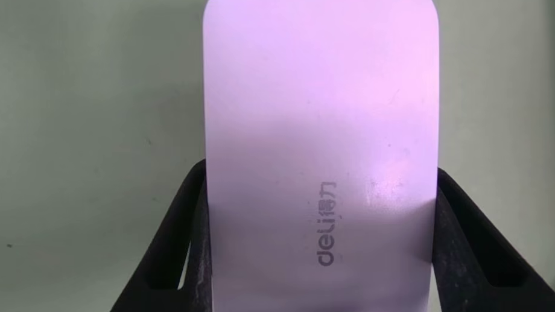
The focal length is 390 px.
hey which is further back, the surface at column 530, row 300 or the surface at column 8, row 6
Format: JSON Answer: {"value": "surface at column 8, row 6"}
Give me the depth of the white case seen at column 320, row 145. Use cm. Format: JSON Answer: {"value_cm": 11.1}
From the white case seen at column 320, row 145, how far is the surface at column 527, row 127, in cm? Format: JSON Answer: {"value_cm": 16.0}
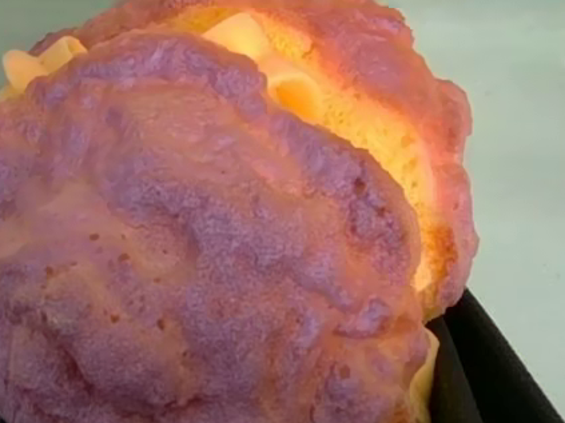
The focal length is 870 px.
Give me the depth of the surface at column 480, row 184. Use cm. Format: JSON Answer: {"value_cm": 15.2}
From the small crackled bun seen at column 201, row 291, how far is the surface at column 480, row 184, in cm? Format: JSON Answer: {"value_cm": 7.2}
